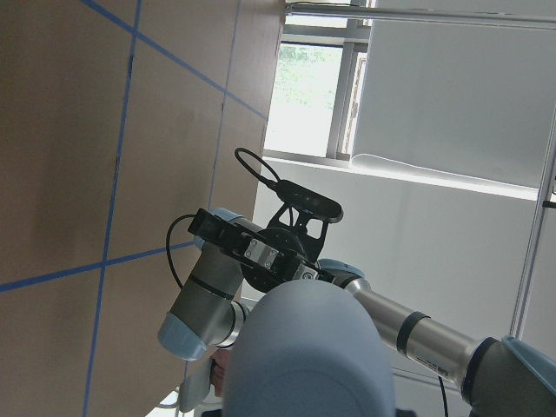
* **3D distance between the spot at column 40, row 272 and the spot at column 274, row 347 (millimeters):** 549
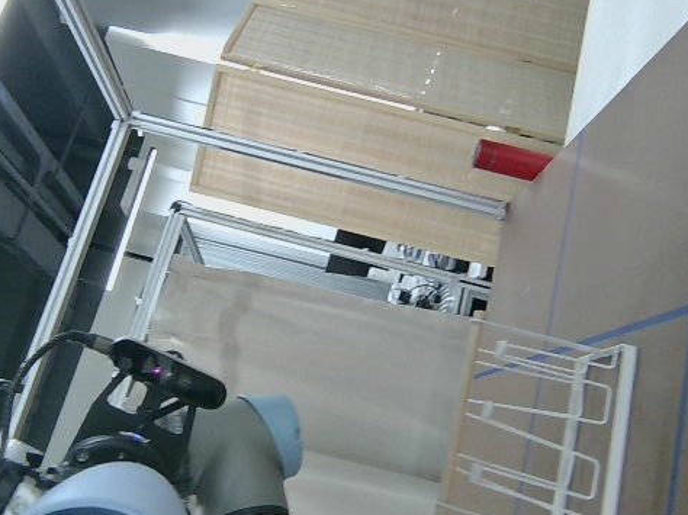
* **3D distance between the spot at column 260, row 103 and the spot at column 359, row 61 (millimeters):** 356
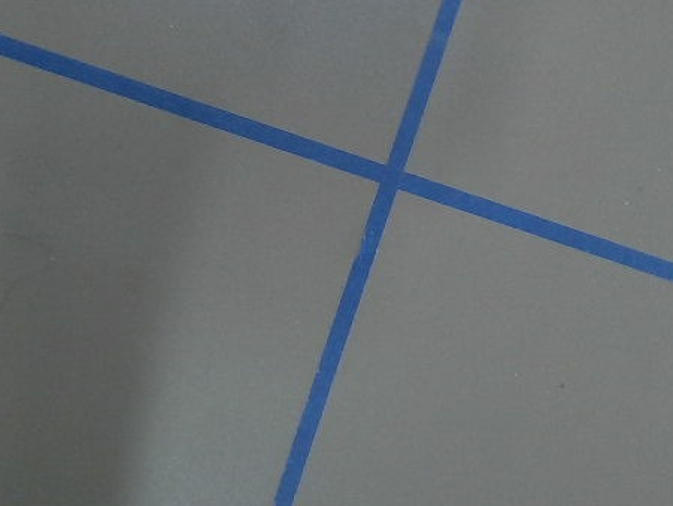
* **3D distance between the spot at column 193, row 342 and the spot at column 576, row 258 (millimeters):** 211
